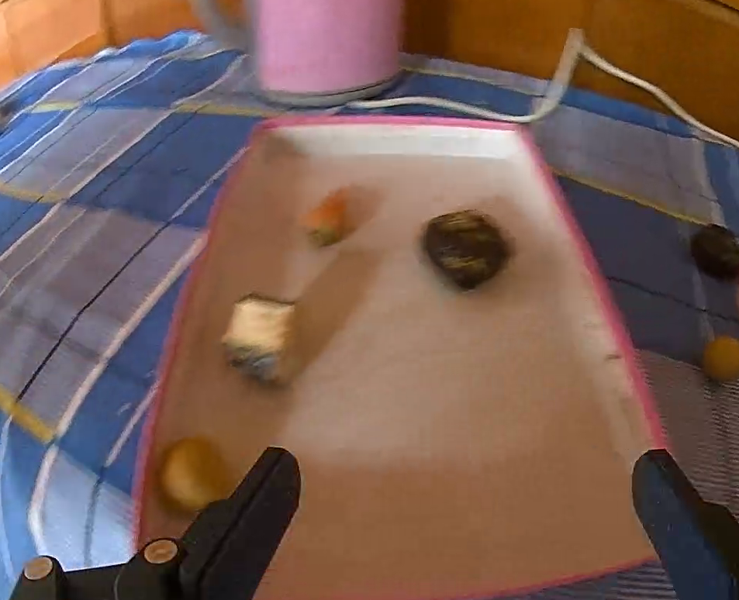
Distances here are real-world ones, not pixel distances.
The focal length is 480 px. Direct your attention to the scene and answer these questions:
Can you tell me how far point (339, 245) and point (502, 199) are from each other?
109 mm

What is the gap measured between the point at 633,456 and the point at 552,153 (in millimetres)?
264

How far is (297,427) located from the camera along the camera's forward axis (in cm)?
18.3

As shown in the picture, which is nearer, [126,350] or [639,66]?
[126,350]

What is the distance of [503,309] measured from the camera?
224 mm

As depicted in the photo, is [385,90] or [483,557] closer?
[483,557]

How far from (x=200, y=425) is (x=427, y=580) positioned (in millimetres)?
107

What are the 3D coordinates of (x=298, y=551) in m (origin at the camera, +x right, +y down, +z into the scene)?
(-0.028, 0.086, 0.149)

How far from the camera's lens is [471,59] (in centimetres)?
49.7

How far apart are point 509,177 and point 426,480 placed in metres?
0.220

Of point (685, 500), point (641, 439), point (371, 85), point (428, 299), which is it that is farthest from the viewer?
point (371, 85)

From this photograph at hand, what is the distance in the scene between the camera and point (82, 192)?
32.7 centimetres

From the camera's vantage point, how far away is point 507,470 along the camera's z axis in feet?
0.549

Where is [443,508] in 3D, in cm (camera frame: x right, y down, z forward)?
(2.5, 7.5, 15.8)

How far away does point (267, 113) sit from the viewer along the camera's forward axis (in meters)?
0.391

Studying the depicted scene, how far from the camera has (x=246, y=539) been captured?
8.3cm

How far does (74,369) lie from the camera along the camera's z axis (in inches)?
8.07

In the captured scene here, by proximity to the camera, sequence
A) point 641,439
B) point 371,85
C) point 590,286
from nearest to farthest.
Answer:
point 641,439 → point 590,286 → point 371,85

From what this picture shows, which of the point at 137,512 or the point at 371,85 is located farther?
the point at 371,85

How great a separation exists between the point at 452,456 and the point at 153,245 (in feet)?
0.703

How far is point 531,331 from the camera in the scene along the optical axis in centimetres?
21.4

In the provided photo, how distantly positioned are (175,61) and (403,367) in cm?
54.7

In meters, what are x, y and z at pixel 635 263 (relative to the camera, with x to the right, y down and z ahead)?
(0.163, -0.024, 0.262)
